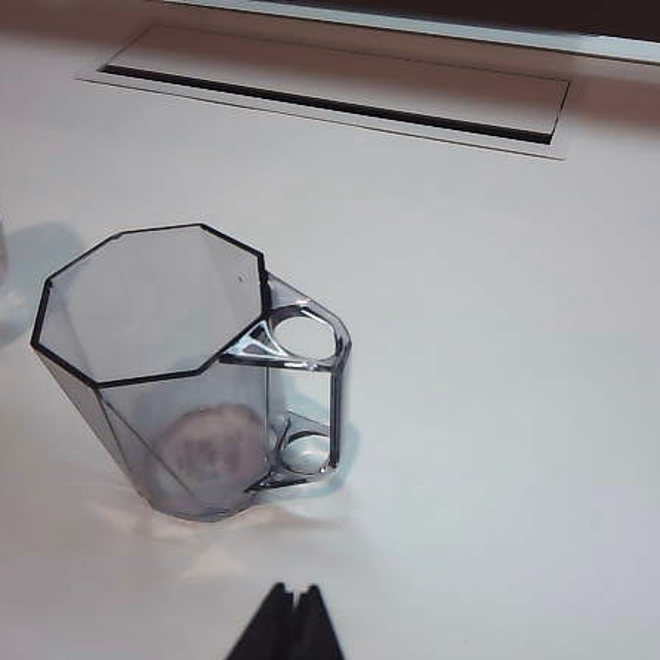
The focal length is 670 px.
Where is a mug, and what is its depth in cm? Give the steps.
Location: (154, 333)
Edges: (113, 235), (295, 483)
Size in the image = √((295 - 113)² + (483 - 235)²) = 308 px
True size ≈ 12.1 cm
Distance = focal length · true size / size in the image = 670 · 12.1 / 308 = 26.3 cm
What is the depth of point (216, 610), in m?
0.261
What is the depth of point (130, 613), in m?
0.261
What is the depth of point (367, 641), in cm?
25.2
